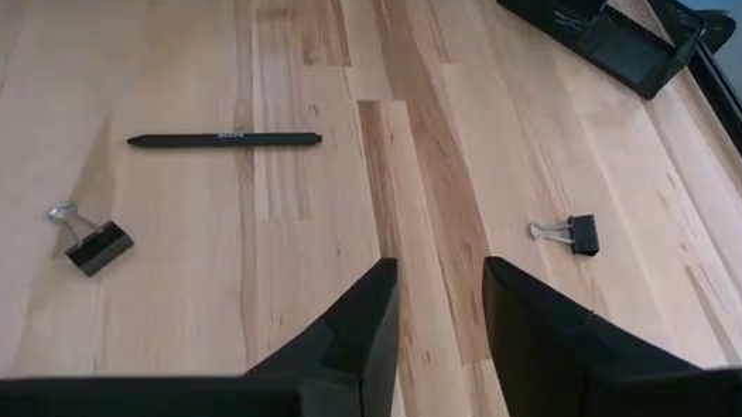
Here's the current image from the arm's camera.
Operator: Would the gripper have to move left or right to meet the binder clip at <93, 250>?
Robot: left
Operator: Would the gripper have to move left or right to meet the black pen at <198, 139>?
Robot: left
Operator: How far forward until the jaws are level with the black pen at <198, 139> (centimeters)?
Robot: 23.9 cm
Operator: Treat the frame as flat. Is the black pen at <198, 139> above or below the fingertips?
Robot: above
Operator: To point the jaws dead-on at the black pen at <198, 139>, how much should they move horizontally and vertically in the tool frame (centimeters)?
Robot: 16.3 cm to the left / 2.5 cm down
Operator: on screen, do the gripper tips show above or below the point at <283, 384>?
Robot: above
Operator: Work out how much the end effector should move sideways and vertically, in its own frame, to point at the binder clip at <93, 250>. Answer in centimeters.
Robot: 20.2 cm to the left / 7.5 cm down
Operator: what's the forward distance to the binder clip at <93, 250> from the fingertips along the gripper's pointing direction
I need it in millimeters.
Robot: 155 mm
